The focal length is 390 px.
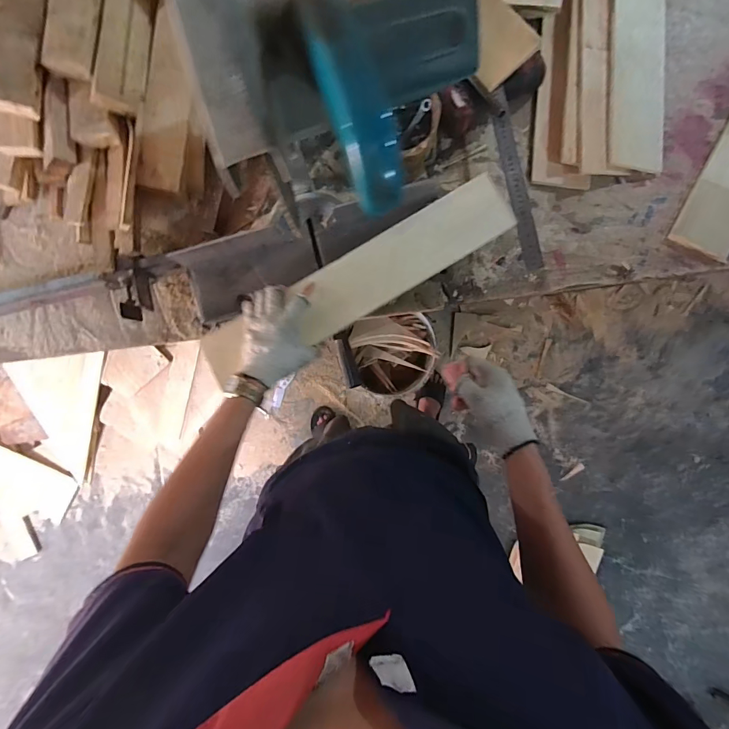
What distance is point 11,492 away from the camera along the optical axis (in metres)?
1.478

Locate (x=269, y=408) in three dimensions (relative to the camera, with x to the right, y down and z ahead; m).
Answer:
(-0.355, 0.162, 1.454)

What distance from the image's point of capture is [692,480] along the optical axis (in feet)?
4.264

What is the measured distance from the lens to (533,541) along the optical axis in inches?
18.84

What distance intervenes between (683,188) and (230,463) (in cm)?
88.0

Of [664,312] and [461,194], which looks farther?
[664,312]

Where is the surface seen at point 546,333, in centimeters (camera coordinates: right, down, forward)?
(65.2, -11.1, 138.8)

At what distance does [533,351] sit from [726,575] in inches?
37.46

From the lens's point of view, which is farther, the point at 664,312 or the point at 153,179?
the point at 664,312

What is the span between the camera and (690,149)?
2.234ft

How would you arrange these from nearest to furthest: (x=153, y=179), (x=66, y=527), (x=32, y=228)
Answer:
(x=153, y=179)
(x=32, y=228)
(x=66, y=527)

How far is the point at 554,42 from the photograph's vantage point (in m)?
0.683

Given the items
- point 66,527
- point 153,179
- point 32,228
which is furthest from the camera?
point 66,527

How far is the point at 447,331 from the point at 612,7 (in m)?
0.927

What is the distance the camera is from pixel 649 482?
132.2 cm

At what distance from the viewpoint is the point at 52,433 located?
4.687ft

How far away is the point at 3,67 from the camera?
1.811 feet

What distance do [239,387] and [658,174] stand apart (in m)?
0.799

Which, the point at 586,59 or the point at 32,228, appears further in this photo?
the point at 32,228

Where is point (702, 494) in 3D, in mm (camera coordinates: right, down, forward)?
(1131, 435, 1294)

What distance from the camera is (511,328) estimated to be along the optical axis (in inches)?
55.48

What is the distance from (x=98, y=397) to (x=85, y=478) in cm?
33.5

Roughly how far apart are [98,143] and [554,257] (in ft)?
2.625
